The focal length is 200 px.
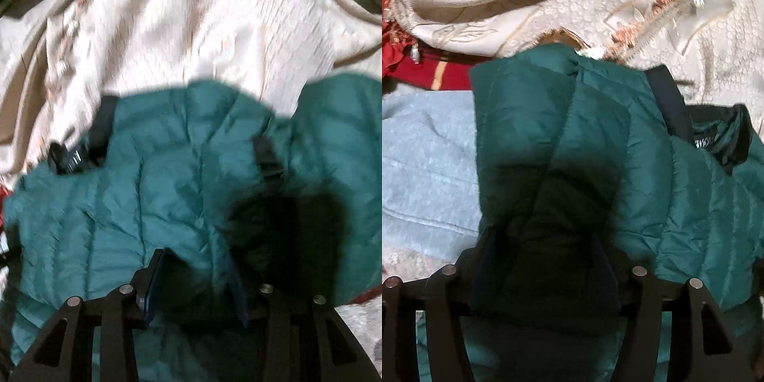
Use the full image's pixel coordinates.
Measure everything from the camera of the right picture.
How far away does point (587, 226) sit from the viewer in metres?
0.110

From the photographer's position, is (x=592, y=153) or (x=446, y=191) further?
(x=446, y=191)

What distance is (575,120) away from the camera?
119mm

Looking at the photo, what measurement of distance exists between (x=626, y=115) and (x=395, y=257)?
0.217 metres

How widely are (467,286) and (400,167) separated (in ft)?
0.461

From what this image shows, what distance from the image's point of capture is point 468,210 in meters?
0.150

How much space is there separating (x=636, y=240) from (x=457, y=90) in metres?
0.228

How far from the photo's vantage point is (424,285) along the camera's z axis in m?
0.059

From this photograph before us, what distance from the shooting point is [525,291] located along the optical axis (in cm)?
9.2

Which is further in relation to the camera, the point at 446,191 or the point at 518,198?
the point at 446,191

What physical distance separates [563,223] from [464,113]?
0.147 meters

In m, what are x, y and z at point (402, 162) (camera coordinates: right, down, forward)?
(-0.148, -0.025, 0.131)

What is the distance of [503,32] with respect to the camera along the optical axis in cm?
16.3

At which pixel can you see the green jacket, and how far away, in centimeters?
(694, 205), 13.4 centimeters

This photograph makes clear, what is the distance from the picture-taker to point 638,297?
0.065 meters

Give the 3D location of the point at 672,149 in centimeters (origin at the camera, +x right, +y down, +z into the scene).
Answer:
(8.2, -3.3, 14.8)

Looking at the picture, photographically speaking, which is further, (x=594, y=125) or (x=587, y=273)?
(x=594, y=125)

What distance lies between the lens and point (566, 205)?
107 mm
